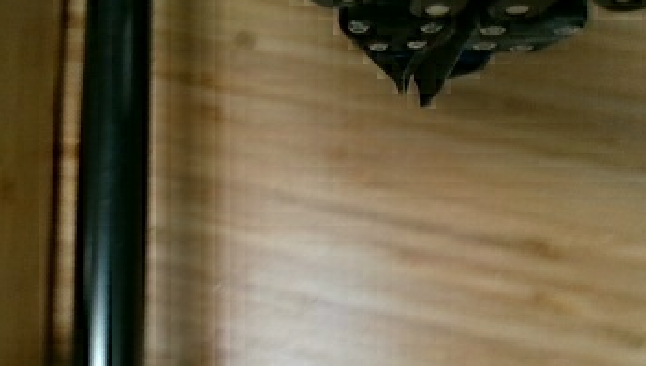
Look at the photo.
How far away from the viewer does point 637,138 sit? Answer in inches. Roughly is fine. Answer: 9 inches from the camera.
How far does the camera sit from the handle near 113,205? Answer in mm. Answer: Maybe 174 millimeters.
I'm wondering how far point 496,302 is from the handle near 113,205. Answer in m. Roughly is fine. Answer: Estimated: 0.15 meters.
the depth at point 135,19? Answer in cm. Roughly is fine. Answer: Roughly 19 centimeters.
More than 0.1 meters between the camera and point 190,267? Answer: yes
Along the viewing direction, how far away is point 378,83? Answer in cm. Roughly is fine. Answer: 25 centimeters.
